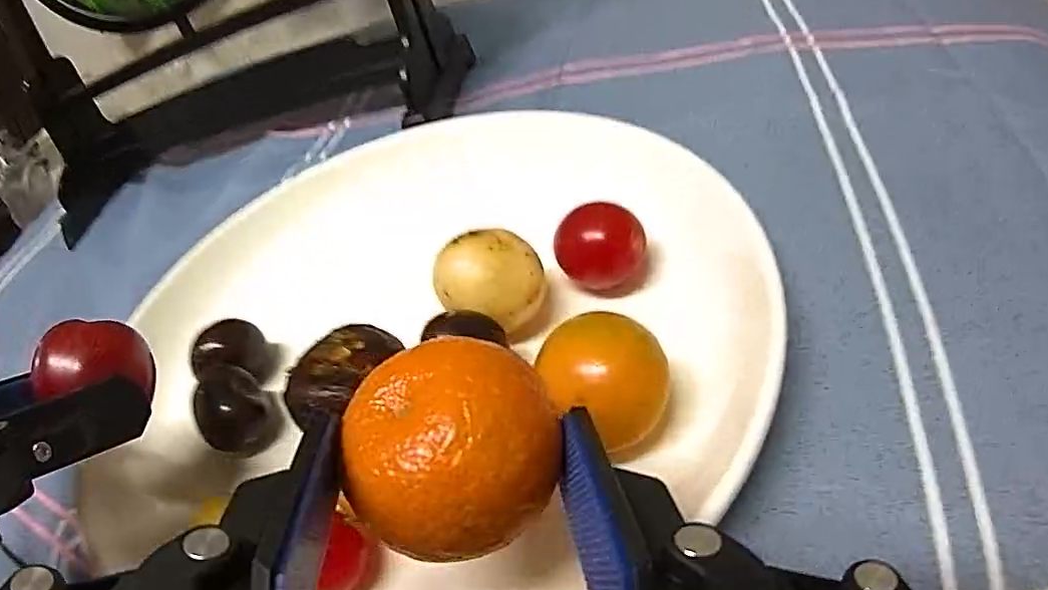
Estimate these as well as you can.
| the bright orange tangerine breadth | 4.1 centimetres |
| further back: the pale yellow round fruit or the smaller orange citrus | the pale yellow round fruit |
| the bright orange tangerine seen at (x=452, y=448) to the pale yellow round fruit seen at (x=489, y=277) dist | 9.5 centimetres |
